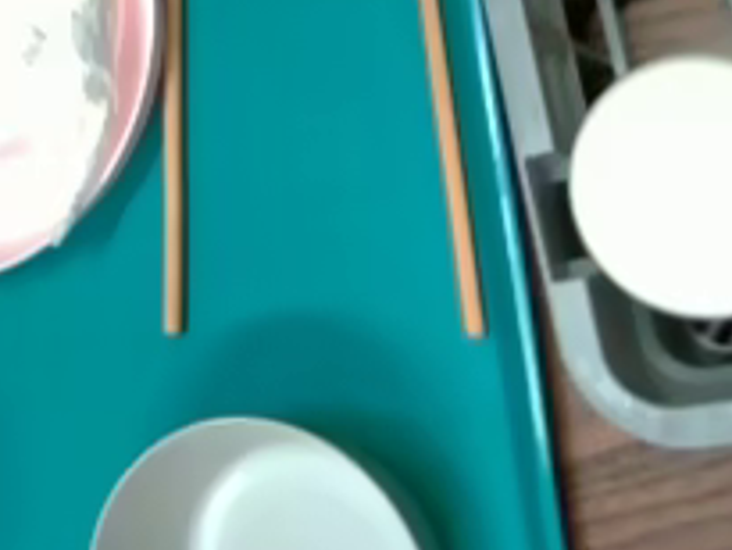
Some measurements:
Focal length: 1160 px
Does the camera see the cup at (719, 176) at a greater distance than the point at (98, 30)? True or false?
False
